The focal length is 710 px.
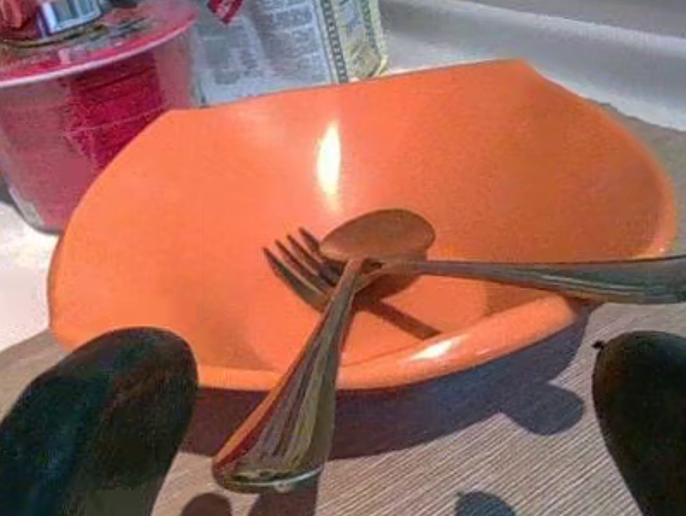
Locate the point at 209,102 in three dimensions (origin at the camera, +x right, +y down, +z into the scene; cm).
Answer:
(-9.3, -10.7, 49.1)

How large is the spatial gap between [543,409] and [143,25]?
27.2cm

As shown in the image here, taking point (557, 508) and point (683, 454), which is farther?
point (557, 508)

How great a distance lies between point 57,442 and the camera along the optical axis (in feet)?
0.219

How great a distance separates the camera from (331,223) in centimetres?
29.3

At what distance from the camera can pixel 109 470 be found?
0.073 meters

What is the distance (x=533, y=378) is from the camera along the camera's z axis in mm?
221

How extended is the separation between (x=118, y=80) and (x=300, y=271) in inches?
5.17

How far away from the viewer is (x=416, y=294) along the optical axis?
25.5 centimetres

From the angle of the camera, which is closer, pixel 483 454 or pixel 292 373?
pixel 292 373

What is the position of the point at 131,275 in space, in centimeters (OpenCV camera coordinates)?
(-6.8, 0.6, 22.4)

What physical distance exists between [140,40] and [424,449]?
0.764 feet

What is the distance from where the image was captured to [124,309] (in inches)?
8.02

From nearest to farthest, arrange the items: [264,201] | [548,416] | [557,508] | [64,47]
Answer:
[557,508] < [548,416] < [264,201] < [64,47]

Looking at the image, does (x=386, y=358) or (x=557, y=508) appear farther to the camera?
(x=557, y=508)

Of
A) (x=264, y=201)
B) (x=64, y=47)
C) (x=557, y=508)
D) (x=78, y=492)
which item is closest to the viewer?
(x=78, y=492)

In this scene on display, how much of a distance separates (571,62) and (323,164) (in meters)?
0.206

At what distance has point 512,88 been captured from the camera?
0.279 m

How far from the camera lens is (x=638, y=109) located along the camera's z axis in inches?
14.90

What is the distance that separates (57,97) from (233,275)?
12.7cm

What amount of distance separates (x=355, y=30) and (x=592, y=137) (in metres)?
0.263

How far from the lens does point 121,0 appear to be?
46.5cm

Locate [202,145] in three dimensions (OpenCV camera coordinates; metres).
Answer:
(-0.057, -0.045, 0.287)
